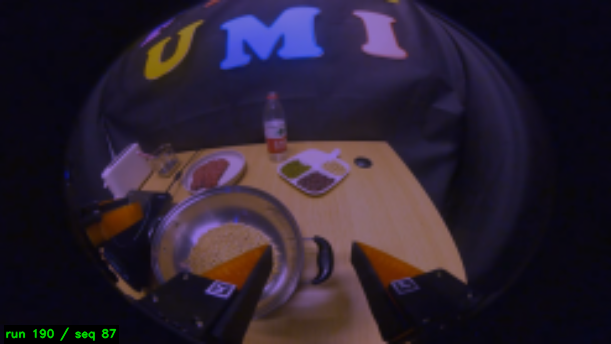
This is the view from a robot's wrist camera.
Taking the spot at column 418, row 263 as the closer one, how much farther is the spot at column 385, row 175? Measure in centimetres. About 21.0 centimeters.
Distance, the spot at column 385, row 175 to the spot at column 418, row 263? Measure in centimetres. About 27.2 centimeters.
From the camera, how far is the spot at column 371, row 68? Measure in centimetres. About 38.9 centimeters.
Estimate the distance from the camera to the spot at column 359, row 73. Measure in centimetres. About 40.7 centimeters.
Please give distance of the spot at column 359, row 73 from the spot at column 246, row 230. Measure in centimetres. About 57.2 centimeters.
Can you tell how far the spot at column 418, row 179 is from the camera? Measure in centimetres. About 55.6 centimeters.
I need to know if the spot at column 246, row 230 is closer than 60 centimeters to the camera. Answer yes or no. Yes.
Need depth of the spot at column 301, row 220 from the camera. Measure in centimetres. About 30.6 centimeters.
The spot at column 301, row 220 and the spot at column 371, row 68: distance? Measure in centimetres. About 54.1 centimeters.
